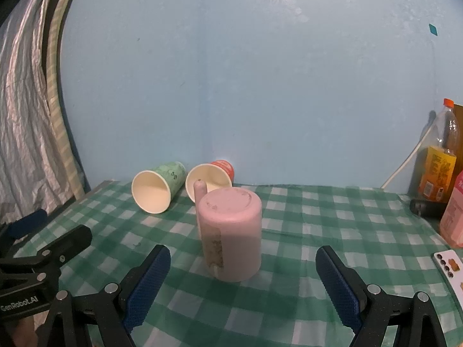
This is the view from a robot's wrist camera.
Prompt: For the pink mug at x=231, y=235 and the green checked tablecloth at x=315, y=231, which is farther from the camera?
Response: green checked tablecloth

Prompt: Give your best guess for how wide the pink mug at x=231, y=235 is. [centimetres] Number only.
Response: 6.5

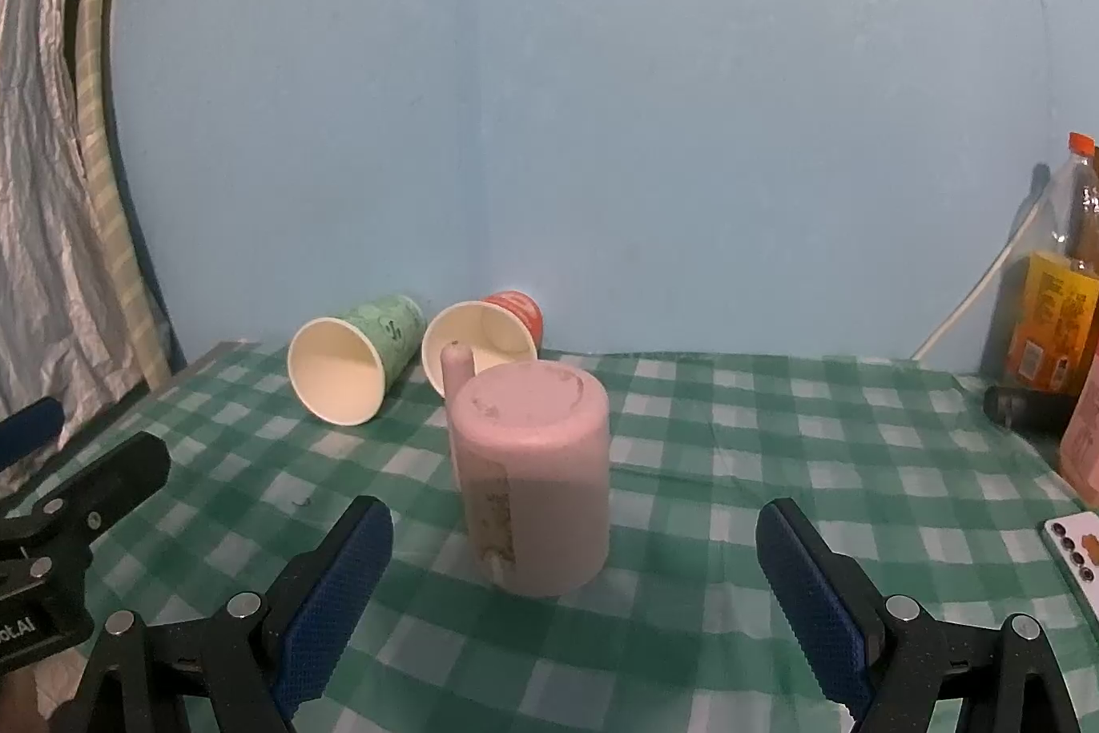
Prompt: For the pink cup at x=529, y=475 and the bench at x=756, y=461, which is farther from the camera?
Response: bench

Prompt: Give your best guess for how wide the pink cup at x=529, y=475 is. [centimetres] Number only.
Response: 6.5

